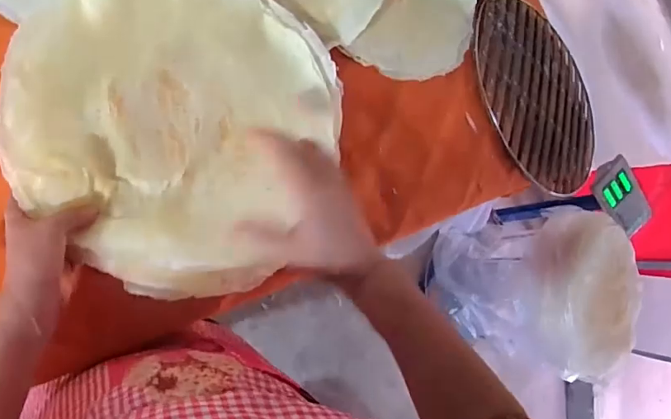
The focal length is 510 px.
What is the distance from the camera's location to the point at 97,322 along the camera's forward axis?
1.480ft

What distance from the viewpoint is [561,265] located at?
3.855ft

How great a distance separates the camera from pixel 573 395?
220.6cm

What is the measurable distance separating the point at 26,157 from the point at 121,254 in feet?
0.428

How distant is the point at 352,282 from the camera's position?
436 mm

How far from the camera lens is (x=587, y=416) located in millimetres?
2144

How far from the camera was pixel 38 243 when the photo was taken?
0.366 metres

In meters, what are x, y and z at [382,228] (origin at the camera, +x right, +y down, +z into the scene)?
(0.066, 0.024, 0.705)

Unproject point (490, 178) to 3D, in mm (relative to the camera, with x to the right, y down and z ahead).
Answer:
(266, -61, 837)

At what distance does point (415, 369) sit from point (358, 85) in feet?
1.371

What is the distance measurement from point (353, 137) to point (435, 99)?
188mm

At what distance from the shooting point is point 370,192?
0.696m

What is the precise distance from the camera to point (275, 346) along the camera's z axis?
55.31 inches

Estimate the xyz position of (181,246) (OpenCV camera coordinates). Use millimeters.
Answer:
(-141, 33, 448)

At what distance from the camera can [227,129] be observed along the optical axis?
1.819ft
